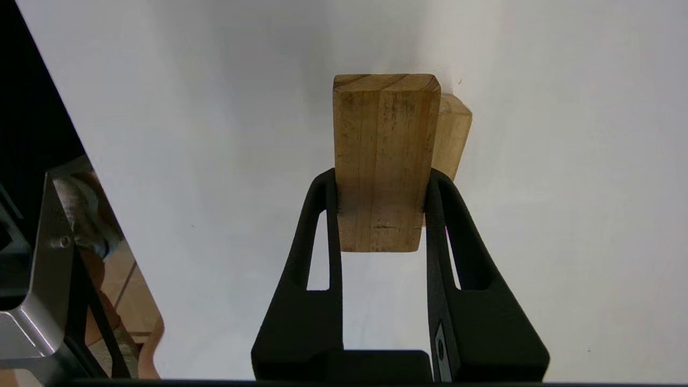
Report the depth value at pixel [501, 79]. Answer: ~0.20 meters
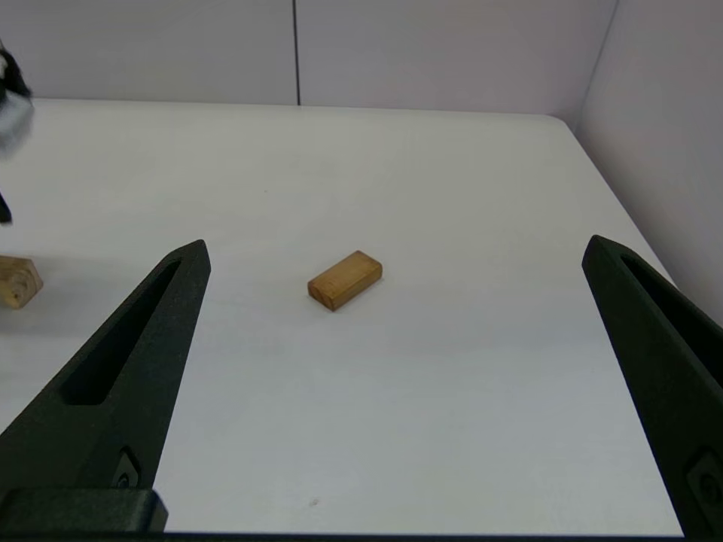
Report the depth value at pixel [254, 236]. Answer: ~0.45 meters
